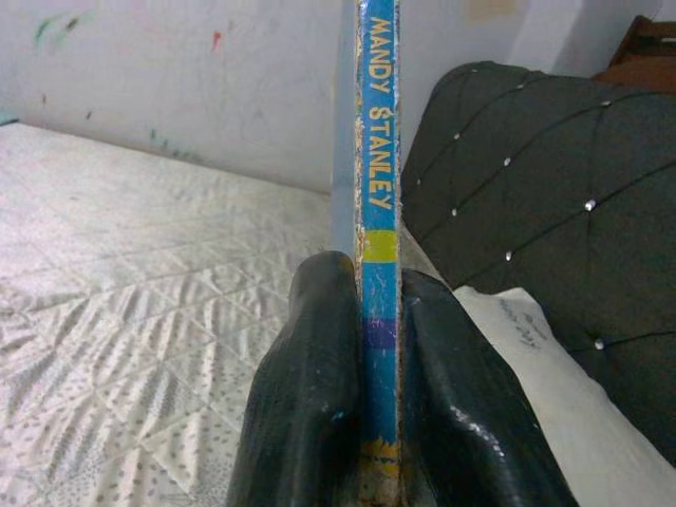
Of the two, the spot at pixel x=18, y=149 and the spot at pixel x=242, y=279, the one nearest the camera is the spot at pixel x=242, y=279.
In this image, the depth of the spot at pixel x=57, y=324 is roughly 0.63 m.
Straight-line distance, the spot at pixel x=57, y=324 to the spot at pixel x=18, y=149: 0.75 m.
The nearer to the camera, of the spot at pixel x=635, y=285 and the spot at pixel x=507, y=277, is the spot at pixel x=635, y=285.
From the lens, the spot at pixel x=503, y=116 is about 1.05 m away.
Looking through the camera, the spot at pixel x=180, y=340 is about 0.68 m away.
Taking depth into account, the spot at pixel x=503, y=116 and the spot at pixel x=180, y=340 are 0.88 m apart.
